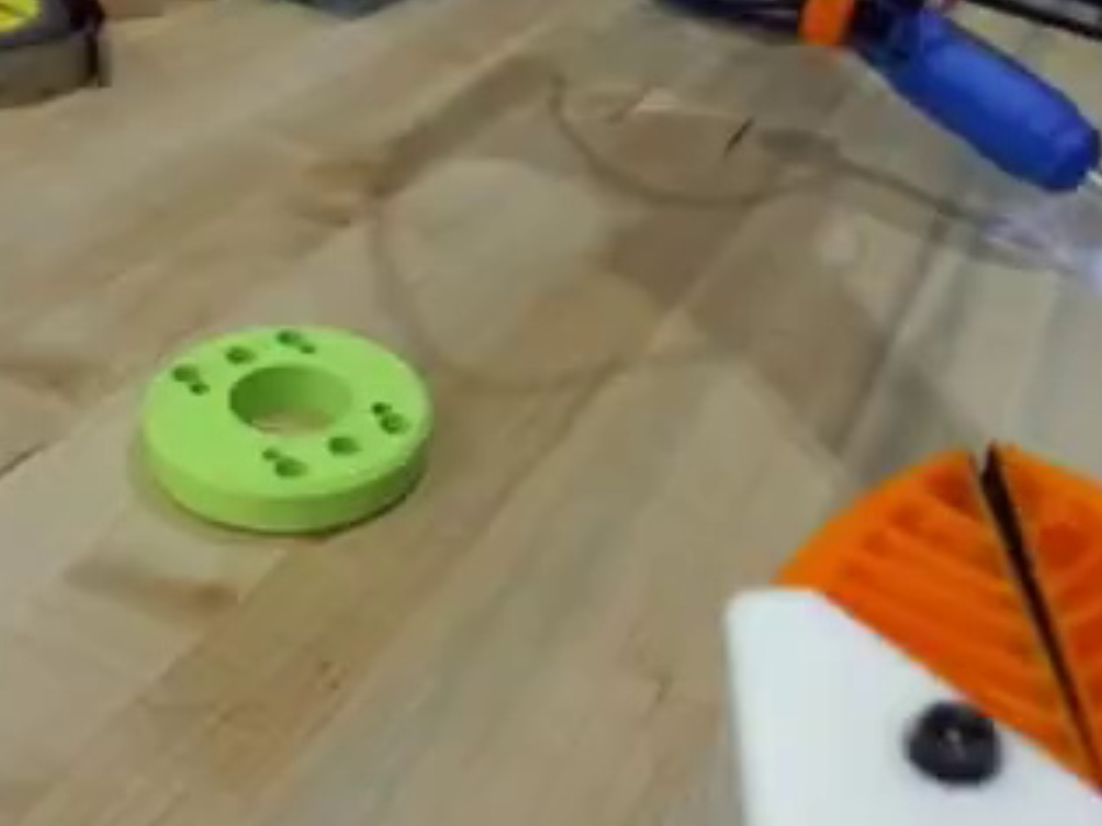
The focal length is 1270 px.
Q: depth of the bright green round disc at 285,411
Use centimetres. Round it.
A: Approximately 42 centimetres
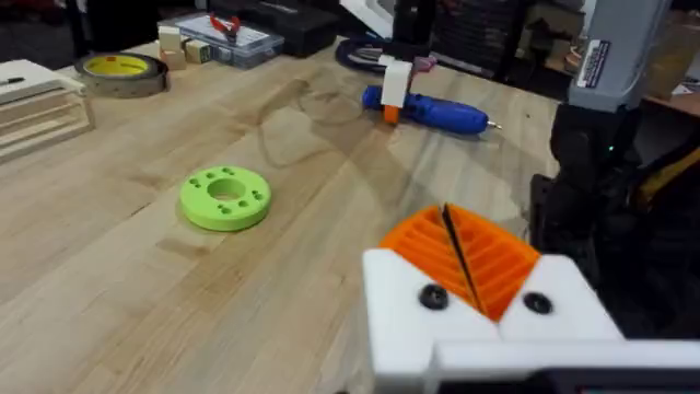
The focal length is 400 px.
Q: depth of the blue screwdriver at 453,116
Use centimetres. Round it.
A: Approximately 62 centimetres
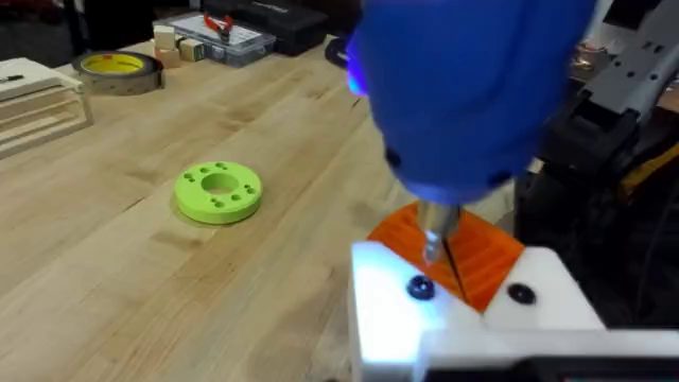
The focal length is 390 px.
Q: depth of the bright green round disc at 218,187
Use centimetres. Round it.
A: Approximately 42 centimetres
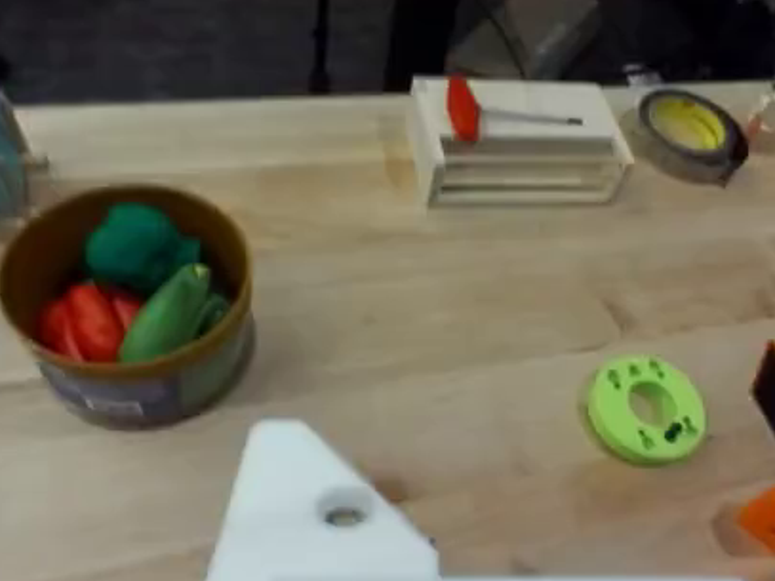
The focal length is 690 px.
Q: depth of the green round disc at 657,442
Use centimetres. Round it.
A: Approximately 50 centimetres
